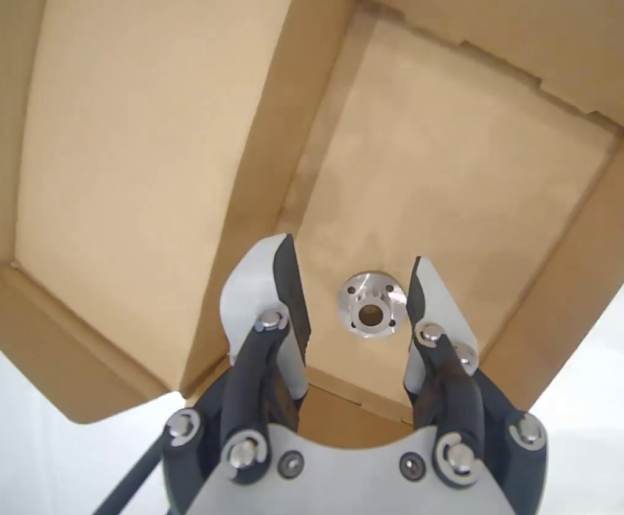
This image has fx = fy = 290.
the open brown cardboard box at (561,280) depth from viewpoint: 178mm
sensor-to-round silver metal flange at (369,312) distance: 226mm
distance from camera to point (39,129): 212mm
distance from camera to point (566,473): 243mm
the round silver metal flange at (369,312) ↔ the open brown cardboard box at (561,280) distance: 133mm
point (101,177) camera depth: 196mm
